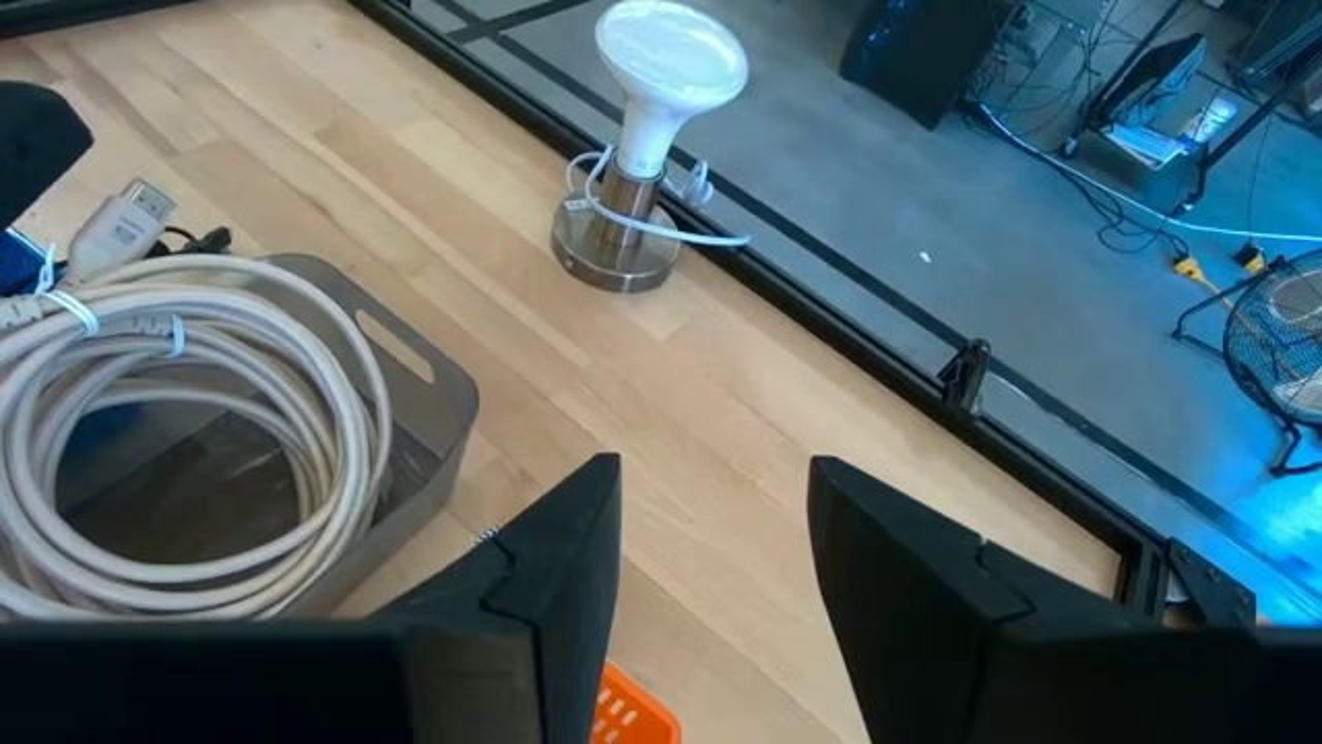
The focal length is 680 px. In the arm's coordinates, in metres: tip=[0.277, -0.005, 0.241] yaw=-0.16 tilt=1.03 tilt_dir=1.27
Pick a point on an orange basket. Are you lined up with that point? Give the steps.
Orange basket: pixel (626, 701)
Going straight down, the gripper lands at: (550, 742)
Gap right in the picture ≈ 0.025 m
Gap up in the picture ≈ 0.007 m
Picture right, in the arm's axes = (cos(yaw), sin(yaw)) = (cos(-0.16), sin(-0.16)) = (0.987, -0.159)
Picture up, in the arm's axes = (-sin(yaw), cos(yaw)) = (0.159, 0.987)
Move = gap right · picture right + gap up · picture up = 0.025 · (0.987, -0.159) + 0.007 · (0.159, 0.987) = (0.026, 0.003) m
Target = tip + move = (0.277, -0.005) + (0.026, 0.003) = (0.303, -0.002) m
Length of the move = √(0.026² + 0.003²) = 0.026 m
Lined up (within 0.02 m)? 0.026 ≥ 0.02, so no
